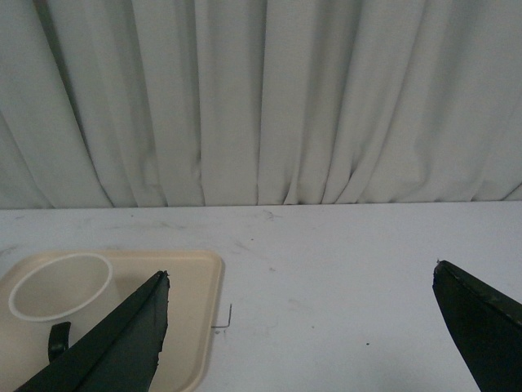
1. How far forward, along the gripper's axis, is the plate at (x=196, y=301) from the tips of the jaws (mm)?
231 millimeters
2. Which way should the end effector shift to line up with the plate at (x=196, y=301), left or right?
Left
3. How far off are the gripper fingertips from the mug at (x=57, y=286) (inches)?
15.0 inches
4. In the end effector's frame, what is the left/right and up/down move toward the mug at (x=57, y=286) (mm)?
Left by 249 millimeters and down by 208 millimeters
